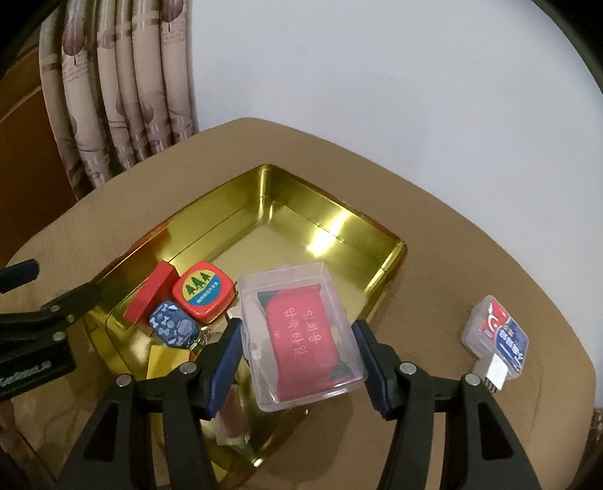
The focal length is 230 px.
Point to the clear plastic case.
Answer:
(302, 332)

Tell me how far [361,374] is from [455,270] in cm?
22.7

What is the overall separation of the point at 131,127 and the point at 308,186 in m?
0.662

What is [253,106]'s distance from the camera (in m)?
0.438

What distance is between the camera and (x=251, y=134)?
392mm

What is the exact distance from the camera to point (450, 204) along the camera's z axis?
329 mm

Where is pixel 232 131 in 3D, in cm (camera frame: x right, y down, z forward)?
(-13.9, -25.9, 39.9)

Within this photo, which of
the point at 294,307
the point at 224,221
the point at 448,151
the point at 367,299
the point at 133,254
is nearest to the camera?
the point at 294,307

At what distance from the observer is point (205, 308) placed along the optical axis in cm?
16.4

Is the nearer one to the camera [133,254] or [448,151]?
[133,254]

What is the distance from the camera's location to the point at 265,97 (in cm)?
40.2

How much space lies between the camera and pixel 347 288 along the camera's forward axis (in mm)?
206

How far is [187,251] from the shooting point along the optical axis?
0.687ft

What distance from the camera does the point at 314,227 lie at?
0.798 feet

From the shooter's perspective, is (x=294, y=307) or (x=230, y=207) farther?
(x=230, y=207)

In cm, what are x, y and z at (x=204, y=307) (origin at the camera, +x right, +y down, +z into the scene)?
(-7.6, 3.7, 16.5)

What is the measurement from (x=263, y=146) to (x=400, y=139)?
0.234m

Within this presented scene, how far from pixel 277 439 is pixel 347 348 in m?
0.104

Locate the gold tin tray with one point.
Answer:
(396, 249)
